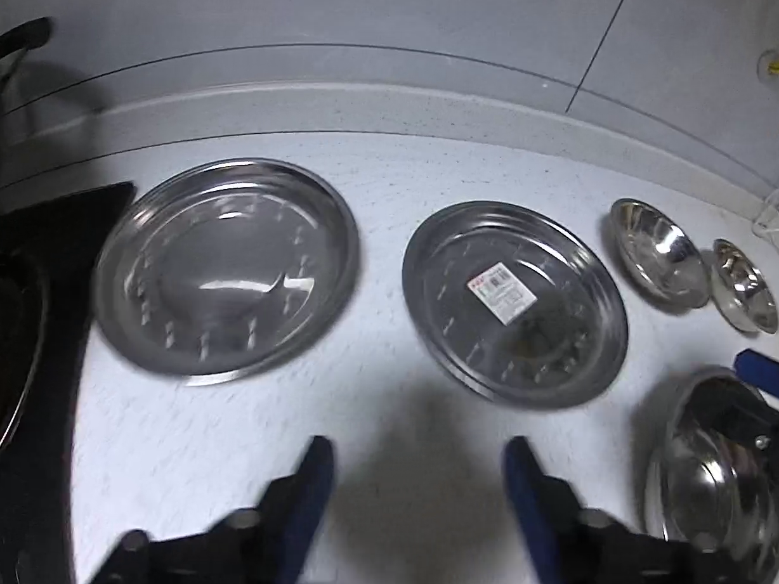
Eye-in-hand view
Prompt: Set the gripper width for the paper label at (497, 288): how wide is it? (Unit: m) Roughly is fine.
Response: roughly 0.04 metres

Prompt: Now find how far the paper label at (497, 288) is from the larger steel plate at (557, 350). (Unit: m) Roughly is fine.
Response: roughly 0.06 metres

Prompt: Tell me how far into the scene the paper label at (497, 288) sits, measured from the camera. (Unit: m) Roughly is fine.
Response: roughly 0.26 metres

